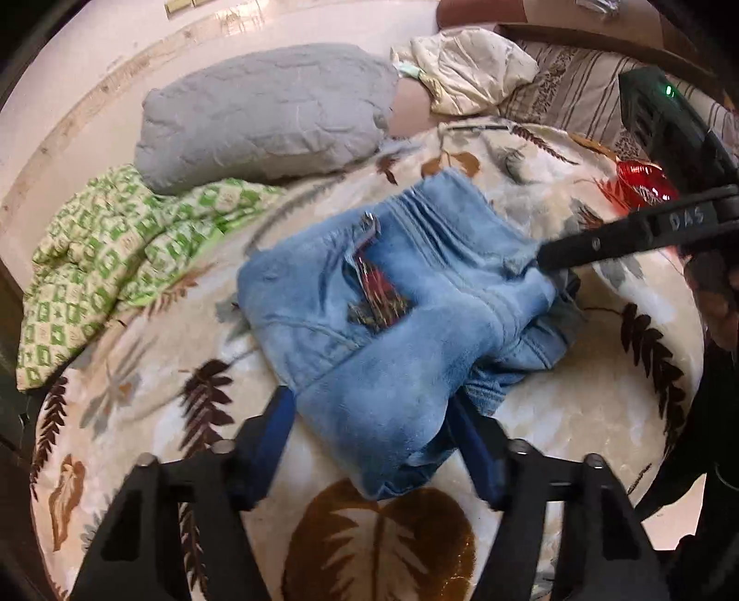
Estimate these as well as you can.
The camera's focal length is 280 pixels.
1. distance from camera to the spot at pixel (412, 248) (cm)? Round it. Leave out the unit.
18
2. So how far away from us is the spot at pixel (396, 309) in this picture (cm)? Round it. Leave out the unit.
14
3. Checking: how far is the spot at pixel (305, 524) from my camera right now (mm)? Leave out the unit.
130
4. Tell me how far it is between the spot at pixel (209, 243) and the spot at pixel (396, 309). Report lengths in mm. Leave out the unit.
390
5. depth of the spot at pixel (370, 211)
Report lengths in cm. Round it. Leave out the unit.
20
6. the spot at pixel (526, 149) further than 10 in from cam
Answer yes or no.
Yes.
